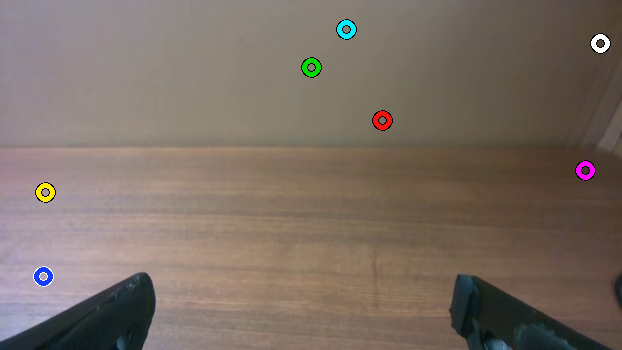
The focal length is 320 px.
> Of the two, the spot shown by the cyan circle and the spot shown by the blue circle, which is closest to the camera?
spot shown by the blue circle
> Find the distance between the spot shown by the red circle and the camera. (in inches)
24.4
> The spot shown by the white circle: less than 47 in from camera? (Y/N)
Y.
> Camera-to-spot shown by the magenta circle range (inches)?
20.8
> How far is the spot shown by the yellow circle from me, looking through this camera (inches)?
19.9
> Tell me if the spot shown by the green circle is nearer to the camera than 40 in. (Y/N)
Y.
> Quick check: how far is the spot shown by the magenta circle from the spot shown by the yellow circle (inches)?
35.3
